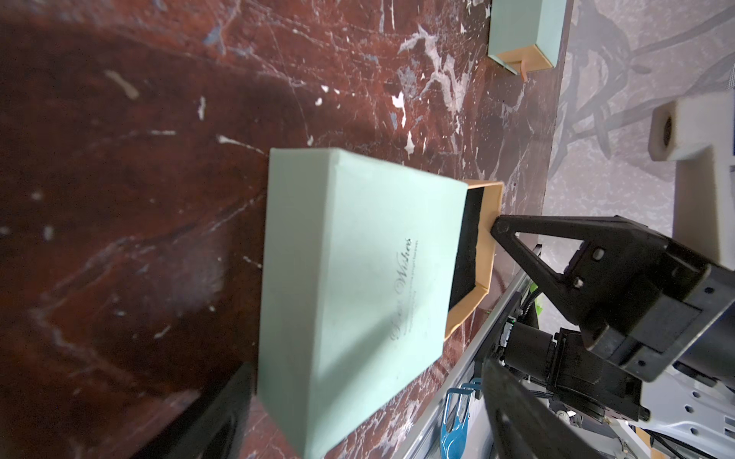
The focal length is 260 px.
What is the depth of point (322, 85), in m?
0.102
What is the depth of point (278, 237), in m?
0.086
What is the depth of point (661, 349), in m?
0.135
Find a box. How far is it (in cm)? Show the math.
Position in the image: (363, 218)
Opposite edges: (353, 429), (369, 158)
Span in pixels = sqrt((369 - 353)**2 + (429 - 158)**2) = 271 px
True span ~ 9.3 cm
Depth = focal length * true span / span in pixels = 260 * 9.3 / 271 = 8.9 cm
